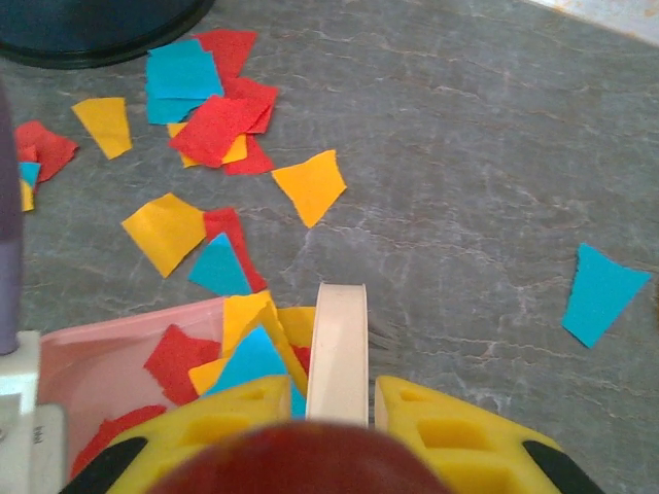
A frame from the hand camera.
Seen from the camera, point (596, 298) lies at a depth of 26.2 centimetres.
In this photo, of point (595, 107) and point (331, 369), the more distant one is point (595, 107).
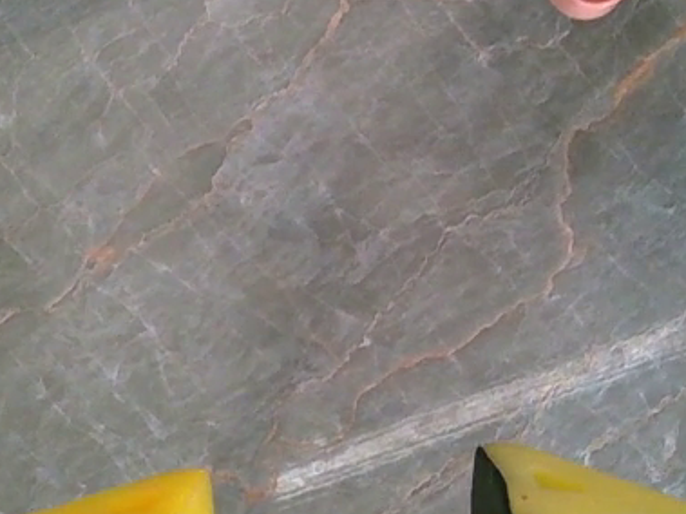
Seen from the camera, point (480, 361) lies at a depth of 26.0 centimetres.
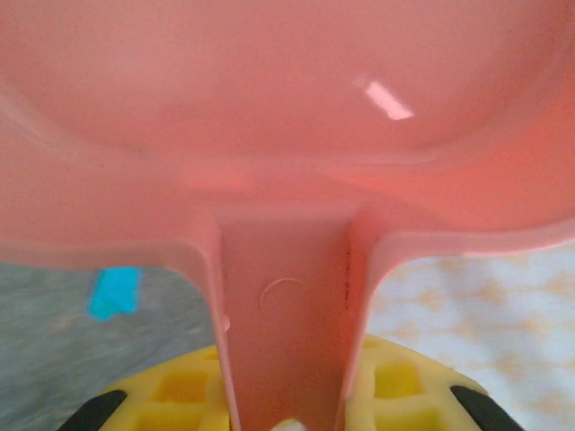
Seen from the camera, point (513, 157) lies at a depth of 7.1 centimetres.
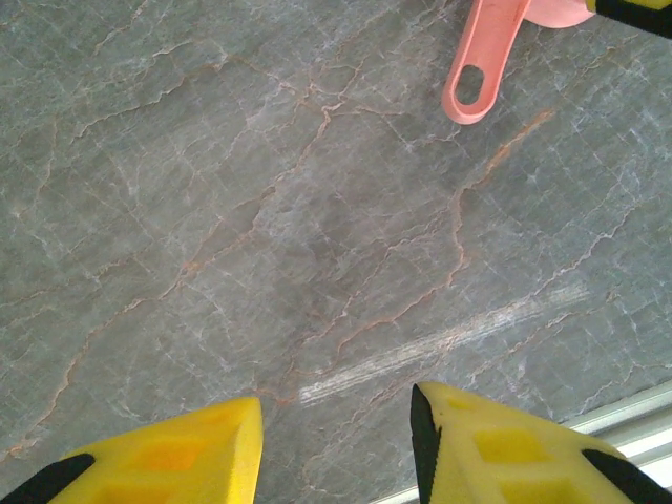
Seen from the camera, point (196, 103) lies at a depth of 24.0 centimetres.
